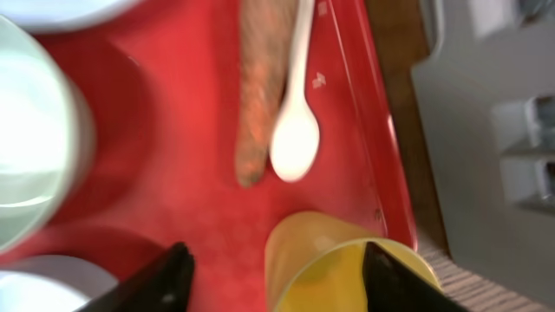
- Tool tip moves 5 centimetres along its heading. Still short of the tray at pixel (151, 64) afterwards? Answer in JSON.
- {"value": true}
- Please state the horizontal and vertical adjustment that aligns the gripper's axis with the tray at pixel (151, 64). [centimetres] Answer in JSON. Use signs: + is left and down.
- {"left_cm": 7.6, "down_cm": -4.8}
